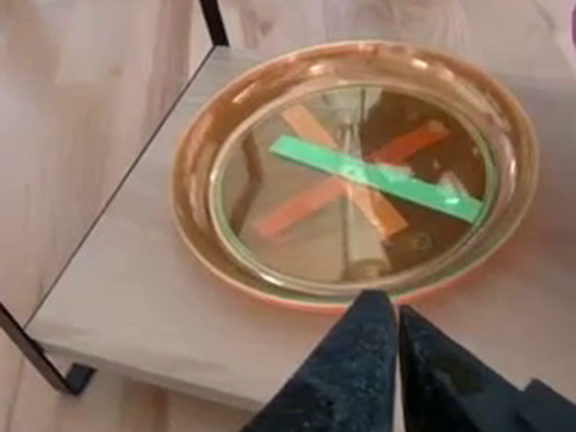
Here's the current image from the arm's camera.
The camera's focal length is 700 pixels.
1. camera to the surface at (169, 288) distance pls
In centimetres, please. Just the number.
28.8
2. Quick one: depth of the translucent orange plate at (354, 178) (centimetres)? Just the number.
30.9
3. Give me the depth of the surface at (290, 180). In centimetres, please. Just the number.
31.5
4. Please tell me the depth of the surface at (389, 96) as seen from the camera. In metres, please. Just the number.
0.333
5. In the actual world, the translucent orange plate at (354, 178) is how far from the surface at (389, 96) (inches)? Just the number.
2.0
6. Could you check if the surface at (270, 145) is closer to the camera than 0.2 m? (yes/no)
no
